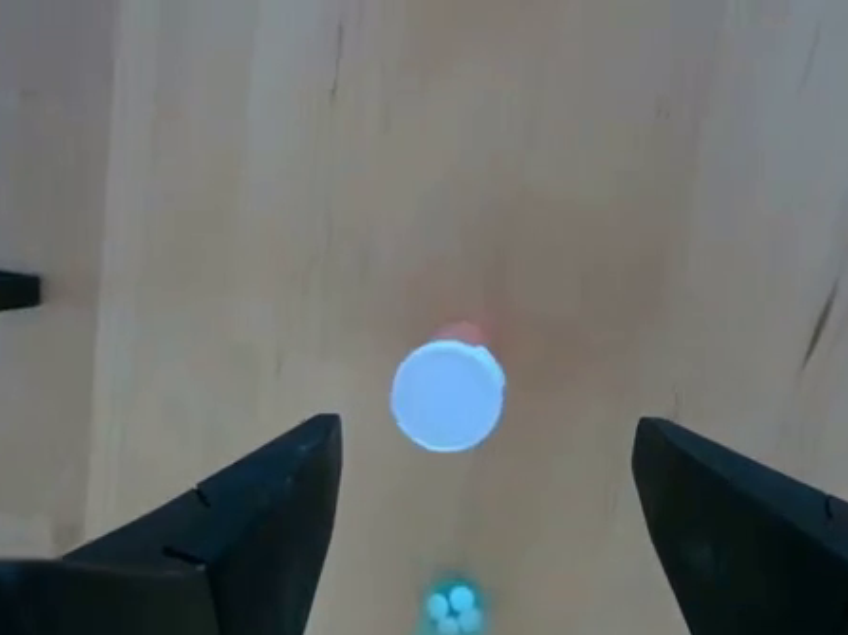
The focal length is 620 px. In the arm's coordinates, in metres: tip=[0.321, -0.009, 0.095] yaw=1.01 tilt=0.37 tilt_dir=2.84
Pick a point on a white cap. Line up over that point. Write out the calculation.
White cap: pixel (450, 395)
Going straight down, the gripper lands at: (490, 427)
Offset right in the picture ~ -0.009 m
Offset up in the picture ~ 0.007 m
Picture right, in the arm's axes = (cos(yaw), sin(yaw)) = (cos(1.01), sin(1.01)) = (0.532, 0.847)
Picture up, in the arm's axes = (-sin(yaw), cos(yaw)) = (-0.847, 0.532)
Move = offset right * picture right + offset up * picture up = -0.009 * (0.532, 0.847) + 0.007 * (-0.847, 0.532) = (-0.011, -0.004) m
New position = tip + move = (0.321, -0.009) + (-0.011, -0.004) = (0.310, -0.013) m
Length of the move = sqrt((-0.011)**2 + (-0.004)**2) = 0.012 m
Lined up before the move (within 0.02 m)? 0.012 < 0.02, so yes
